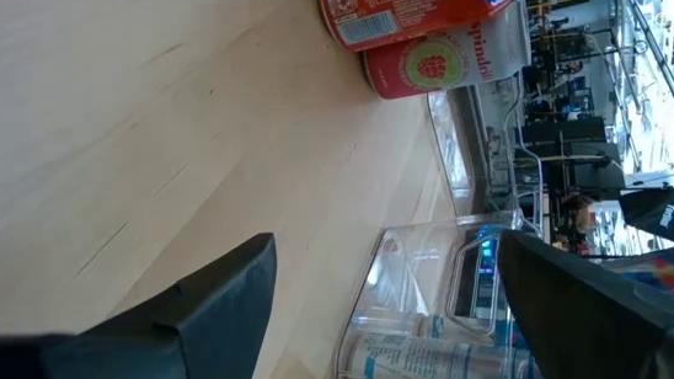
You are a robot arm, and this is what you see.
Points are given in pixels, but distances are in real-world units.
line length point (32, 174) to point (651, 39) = 201.5 inches
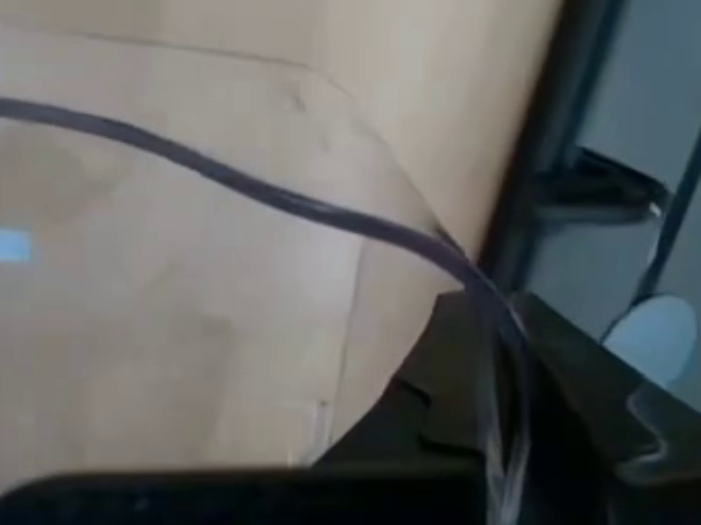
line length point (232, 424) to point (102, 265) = 3.5 inches
